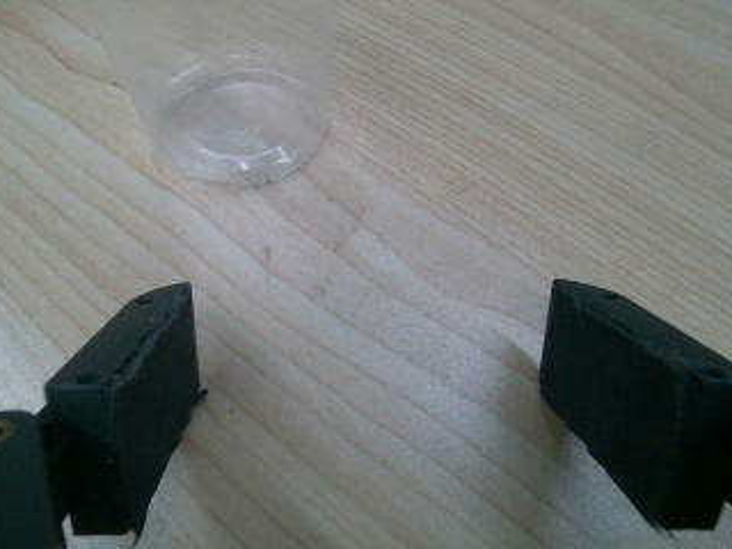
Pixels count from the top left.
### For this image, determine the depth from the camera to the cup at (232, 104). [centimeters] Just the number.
14.0

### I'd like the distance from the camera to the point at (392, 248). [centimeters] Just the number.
12.0

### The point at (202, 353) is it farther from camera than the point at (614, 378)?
Yes.

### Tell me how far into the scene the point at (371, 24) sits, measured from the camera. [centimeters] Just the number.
16.5

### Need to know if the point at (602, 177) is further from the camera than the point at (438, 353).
Yes.

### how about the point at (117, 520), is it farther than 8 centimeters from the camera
No.

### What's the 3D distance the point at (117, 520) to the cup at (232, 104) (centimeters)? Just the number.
11.4

